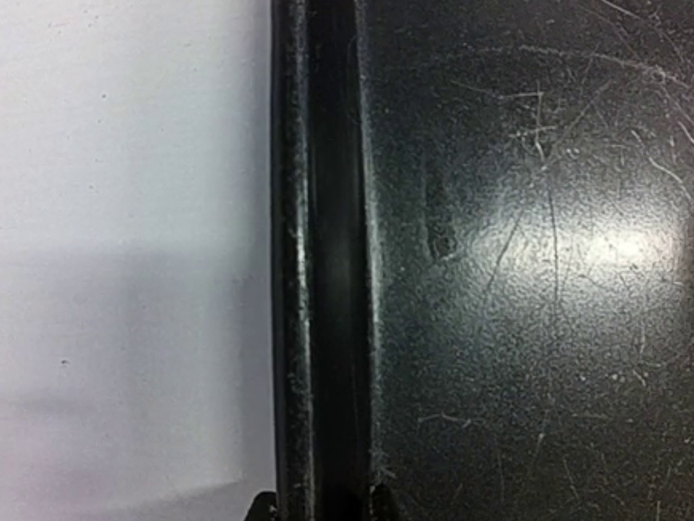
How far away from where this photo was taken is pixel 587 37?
10.3 centimetres

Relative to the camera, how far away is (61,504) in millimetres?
103

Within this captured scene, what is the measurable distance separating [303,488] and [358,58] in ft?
0.265

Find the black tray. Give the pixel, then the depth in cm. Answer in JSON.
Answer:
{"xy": [543, 387], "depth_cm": 9.8}

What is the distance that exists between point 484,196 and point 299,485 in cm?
6.2

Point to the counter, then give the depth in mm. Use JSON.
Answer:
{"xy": [80, 260], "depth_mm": 107}

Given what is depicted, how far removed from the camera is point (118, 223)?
0.107m

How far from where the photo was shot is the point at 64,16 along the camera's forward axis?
0.112m

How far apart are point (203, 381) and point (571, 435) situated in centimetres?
7.4

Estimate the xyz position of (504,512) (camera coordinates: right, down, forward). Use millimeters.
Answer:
(31, 49, 96)

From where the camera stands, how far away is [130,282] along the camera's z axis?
106 mm

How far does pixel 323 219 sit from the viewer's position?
3.73 inches

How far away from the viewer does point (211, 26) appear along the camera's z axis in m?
0.110

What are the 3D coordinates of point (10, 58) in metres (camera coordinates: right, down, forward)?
(-0.085, -0.050, 0.112)

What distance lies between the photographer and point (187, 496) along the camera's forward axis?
0.103 m

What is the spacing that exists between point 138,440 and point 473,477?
68 millimetres
